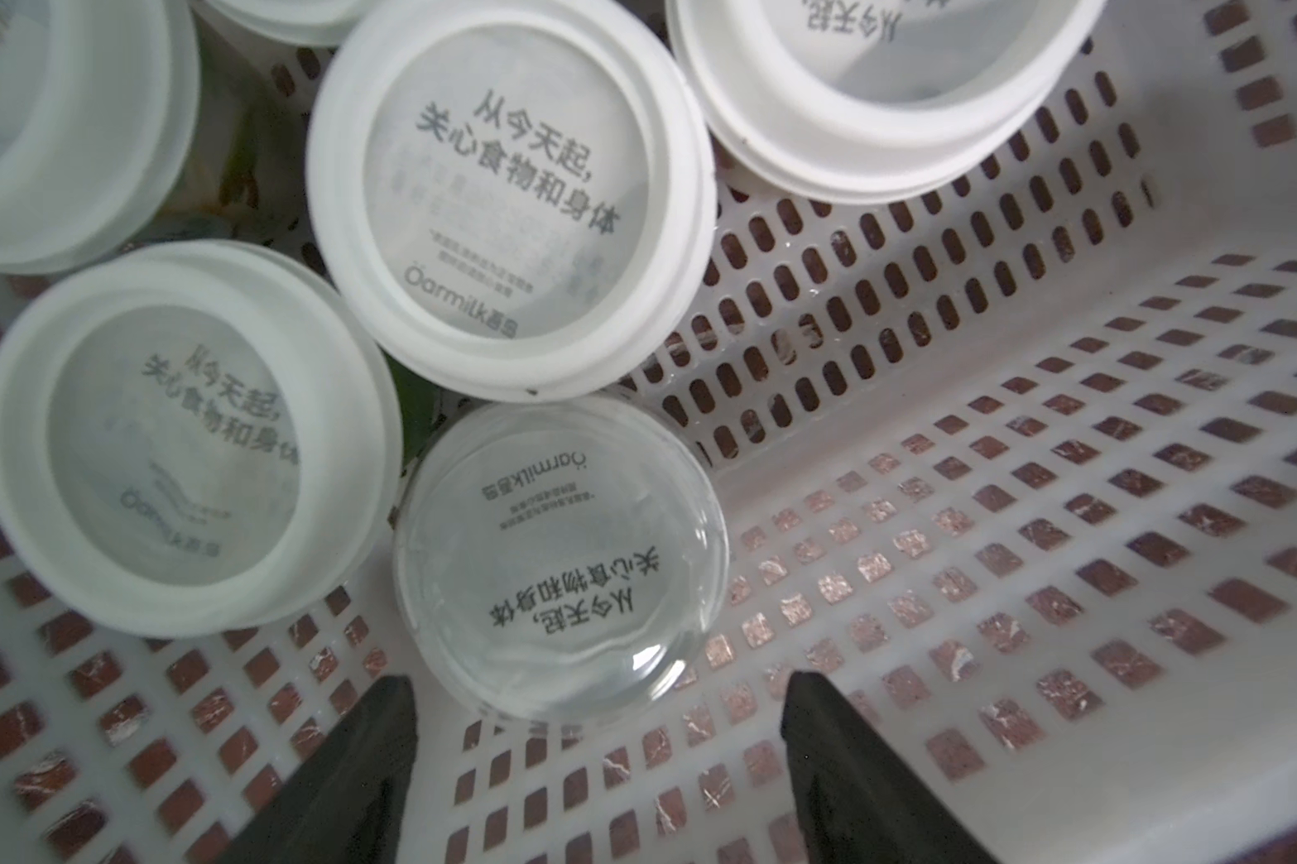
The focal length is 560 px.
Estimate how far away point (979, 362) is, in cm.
16.8
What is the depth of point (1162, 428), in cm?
12.2
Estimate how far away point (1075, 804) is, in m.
0.08
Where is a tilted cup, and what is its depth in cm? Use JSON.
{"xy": [563, 557], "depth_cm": 12.1}
